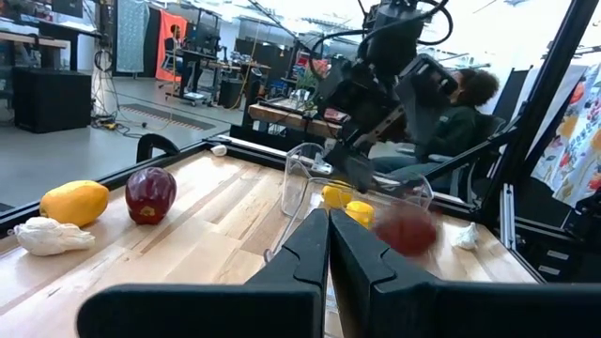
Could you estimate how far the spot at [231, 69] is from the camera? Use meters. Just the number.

4.80

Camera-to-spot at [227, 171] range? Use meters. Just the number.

0.69

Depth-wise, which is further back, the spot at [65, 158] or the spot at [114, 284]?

spot at [65, 158]

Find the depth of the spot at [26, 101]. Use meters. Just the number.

2.80

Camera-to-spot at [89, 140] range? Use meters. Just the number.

3.02

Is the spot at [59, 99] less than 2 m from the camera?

No

